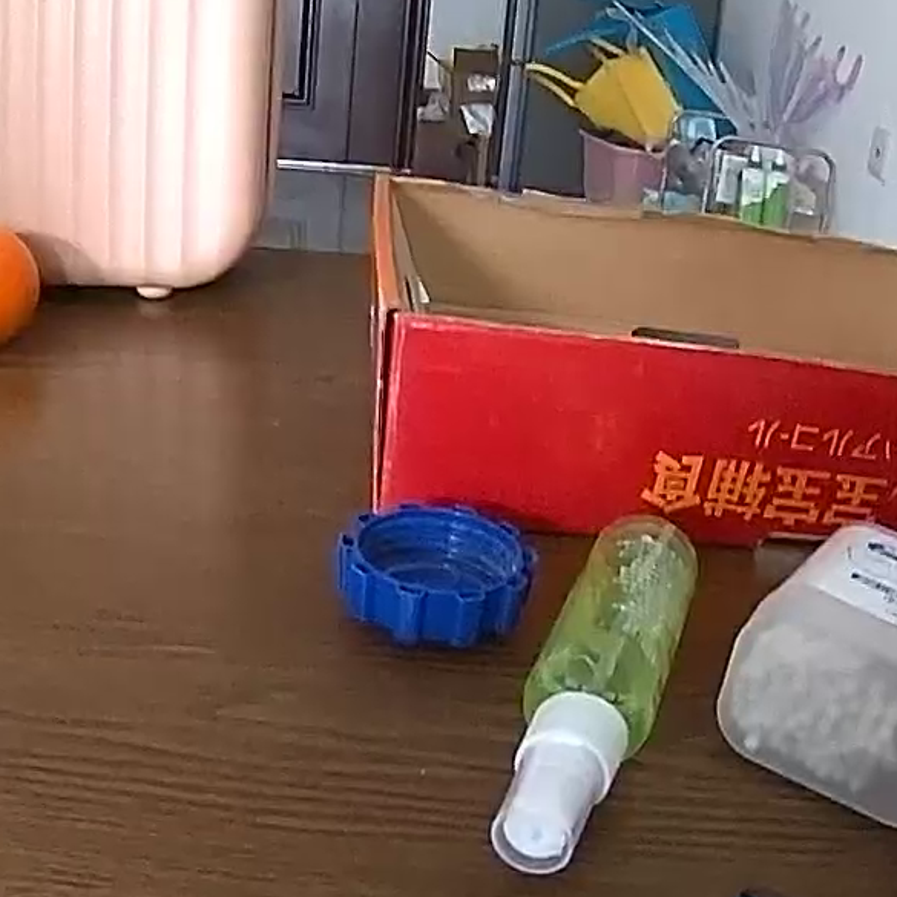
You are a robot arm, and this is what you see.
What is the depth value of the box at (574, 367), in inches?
Its depth is about 13.2 inches.
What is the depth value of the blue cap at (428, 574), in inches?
Its depth is about 12.7 inches.
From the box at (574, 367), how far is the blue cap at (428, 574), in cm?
About 7.8 centimetres.
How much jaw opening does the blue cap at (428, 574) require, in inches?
Best guess: 2.1 inches.
